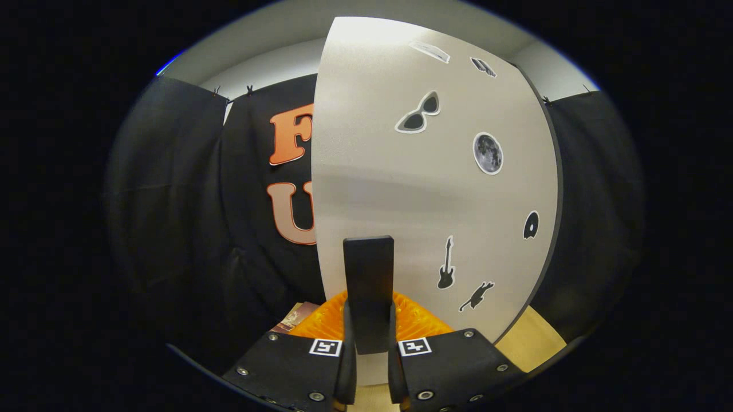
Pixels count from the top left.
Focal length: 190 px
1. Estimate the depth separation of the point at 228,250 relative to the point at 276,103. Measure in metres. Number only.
0.112
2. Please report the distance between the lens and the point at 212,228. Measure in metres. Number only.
0.722
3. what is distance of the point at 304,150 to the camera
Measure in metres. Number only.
0.666
